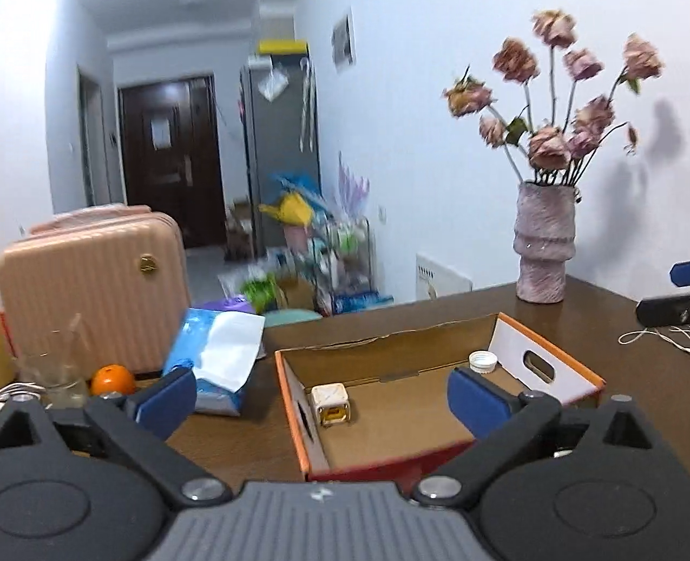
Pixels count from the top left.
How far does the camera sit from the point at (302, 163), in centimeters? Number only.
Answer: 306.7
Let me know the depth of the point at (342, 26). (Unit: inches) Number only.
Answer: 82.6
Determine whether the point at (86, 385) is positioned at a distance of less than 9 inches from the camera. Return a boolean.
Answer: false
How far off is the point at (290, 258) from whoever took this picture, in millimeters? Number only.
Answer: 2963
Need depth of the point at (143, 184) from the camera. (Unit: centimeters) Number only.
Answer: 423.1
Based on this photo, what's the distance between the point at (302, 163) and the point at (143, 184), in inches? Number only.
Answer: 92.3
